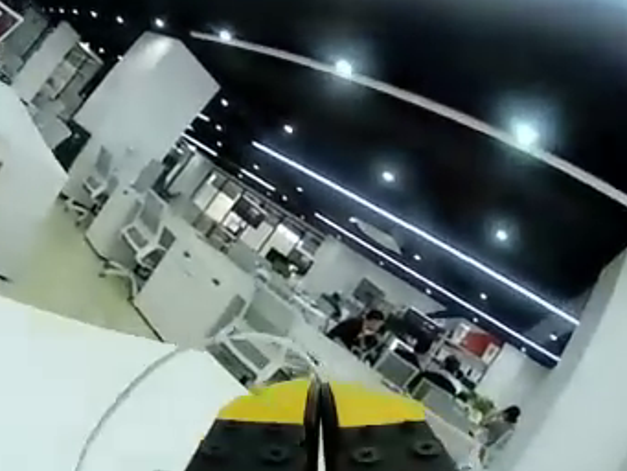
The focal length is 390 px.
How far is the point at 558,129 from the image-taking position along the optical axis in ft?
7.32

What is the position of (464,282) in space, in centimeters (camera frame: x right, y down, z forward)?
(196.0, 62.7, 478.3)

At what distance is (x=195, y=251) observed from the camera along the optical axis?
3.08m

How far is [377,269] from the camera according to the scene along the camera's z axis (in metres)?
4.91

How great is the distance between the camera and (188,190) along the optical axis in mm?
4969

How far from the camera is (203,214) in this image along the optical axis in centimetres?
491.7

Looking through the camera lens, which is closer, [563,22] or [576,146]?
[563,22]

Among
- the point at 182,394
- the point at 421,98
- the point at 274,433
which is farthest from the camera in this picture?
the point at 421,98

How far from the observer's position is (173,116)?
469.1cm

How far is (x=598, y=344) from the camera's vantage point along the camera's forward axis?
1911 mm

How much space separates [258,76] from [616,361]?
4751 mm

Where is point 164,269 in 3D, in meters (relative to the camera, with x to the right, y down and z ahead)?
(-1.199, 0.283, 2.969)

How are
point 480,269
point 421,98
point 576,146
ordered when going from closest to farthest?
point 576,146
point 421,98
point 480,269

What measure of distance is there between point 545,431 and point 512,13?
2487mm

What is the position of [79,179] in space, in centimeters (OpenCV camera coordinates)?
(-277.8, -63.2, 398.9)

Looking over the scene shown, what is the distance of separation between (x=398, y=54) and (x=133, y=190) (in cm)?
276.4

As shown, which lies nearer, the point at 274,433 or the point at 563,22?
the point at 274,433

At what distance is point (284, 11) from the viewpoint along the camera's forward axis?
3070 mm

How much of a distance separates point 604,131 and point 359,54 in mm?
2031

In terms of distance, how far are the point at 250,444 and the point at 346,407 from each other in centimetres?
2.9

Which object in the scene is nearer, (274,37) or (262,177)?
(274,37)

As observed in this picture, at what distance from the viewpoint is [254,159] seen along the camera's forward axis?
508.5cm

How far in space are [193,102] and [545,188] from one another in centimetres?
434.4
